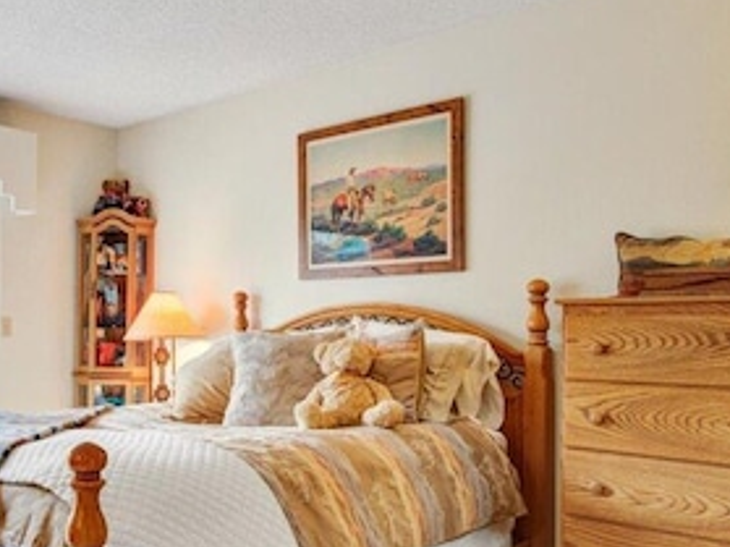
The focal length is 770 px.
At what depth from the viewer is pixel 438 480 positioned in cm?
263

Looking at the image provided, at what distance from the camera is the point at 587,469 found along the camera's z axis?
102 inches

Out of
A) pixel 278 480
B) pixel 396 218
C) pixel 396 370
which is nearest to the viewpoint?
pixel 278 480

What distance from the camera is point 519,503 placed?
306cm

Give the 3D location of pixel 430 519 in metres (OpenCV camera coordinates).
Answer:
(0.19, 0.78, 2.50)

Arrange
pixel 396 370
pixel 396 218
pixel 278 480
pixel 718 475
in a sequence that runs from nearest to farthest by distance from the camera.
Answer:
pixel 278 480, pixel 718 475, pixel 396 370, pixel 396 218

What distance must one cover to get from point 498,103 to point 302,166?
101 cm

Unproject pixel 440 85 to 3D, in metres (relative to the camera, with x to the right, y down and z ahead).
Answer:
(0.30, -0.83, 3.63)

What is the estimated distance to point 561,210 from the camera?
332cm

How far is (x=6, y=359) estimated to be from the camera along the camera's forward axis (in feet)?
13.5

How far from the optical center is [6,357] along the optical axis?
13.6 ft

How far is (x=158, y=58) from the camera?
3643mm

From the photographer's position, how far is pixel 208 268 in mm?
4358

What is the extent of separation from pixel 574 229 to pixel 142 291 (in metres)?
2.54

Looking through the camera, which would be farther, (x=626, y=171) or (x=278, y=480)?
(x=626, y=171)

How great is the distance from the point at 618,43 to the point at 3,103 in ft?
10.2

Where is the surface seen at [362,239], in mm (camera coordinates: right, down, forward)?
(-38, -158, 3792)

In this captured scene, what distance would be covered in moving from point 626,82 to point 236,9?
151cm

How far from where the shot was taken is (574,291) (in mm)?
3271

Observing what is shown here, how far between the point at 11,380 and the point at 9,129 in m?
1.45

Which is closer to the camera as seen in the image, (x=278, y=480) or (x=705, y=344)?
(x=278, y=480)

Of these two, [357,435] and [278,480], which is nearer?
[278,480]

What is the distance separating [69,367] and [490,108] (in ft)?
9.34
